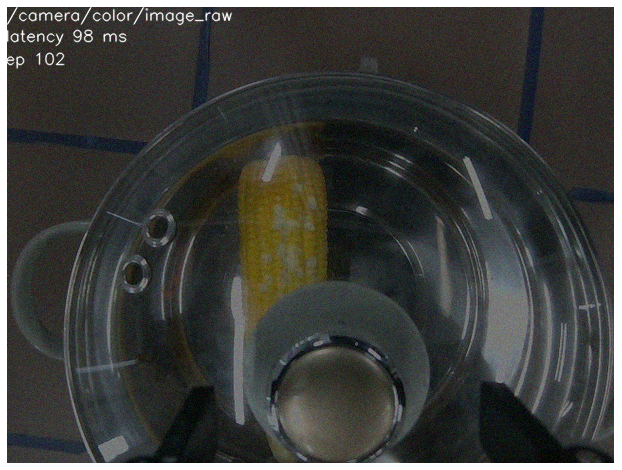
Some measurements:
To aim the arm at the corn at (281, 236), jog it 1 inch to the left and 2 inches up.
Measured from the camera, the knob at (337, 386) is 6 inches away.
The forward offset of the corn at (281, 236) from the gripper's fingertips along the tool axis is 3 inches.
